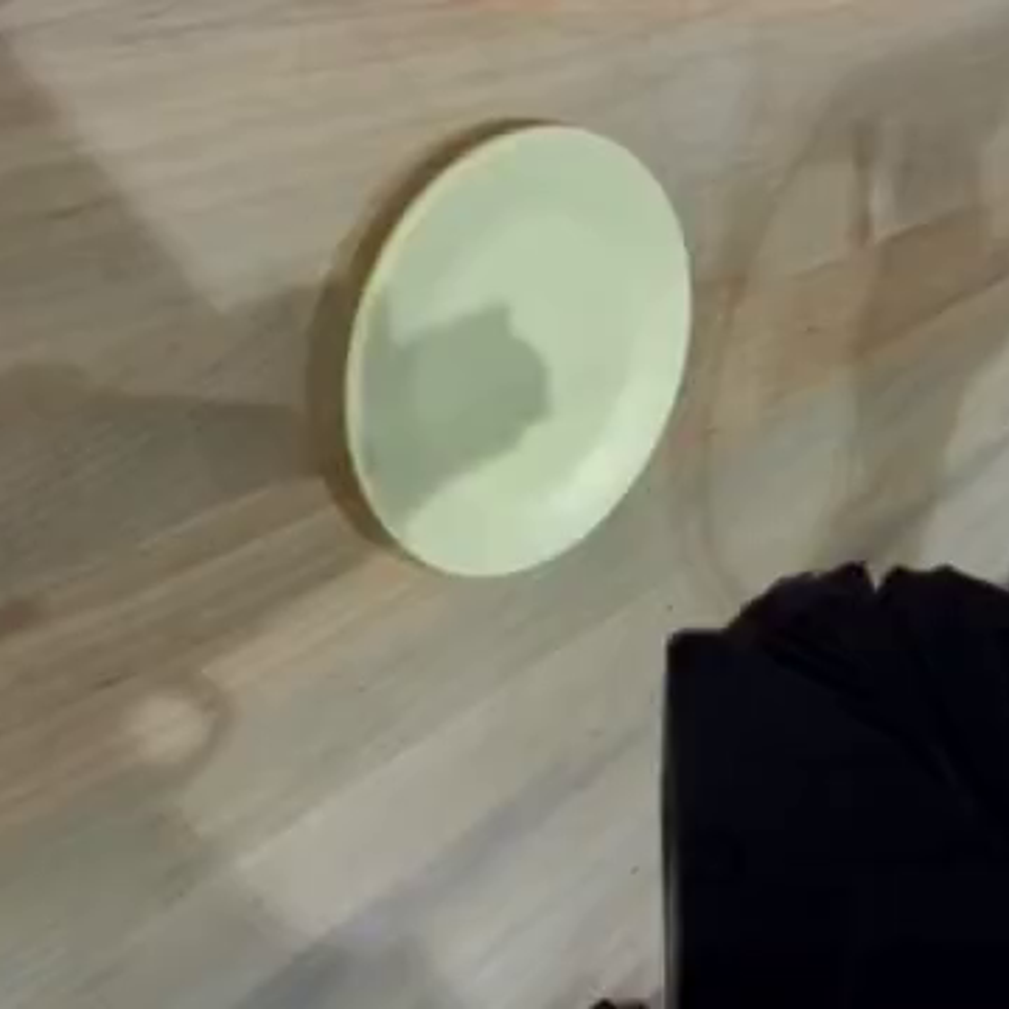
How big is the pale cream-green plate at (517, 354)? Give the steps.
Real size: about 11.5 cm
Edges: (507, 124), (507, 575)
Size in the image = 575 - 124 = 451 px
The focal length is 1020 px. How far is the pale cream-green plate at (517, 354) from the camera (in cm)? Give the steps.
Distance from the camera = focal length * real size / size in the image = 1020 * 11.5 / 451 = 26.0 cm
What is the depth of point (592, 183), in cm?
25.6
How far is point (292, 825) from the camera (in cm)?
26.1
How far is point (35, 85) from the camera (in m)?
0.162
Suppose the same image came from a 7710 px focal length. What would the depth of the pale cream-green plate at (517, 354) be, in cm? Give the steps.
Distance from the camera = focal length * real size / size in the image = 7710 * 11.5 / 451 = 196.6 cm
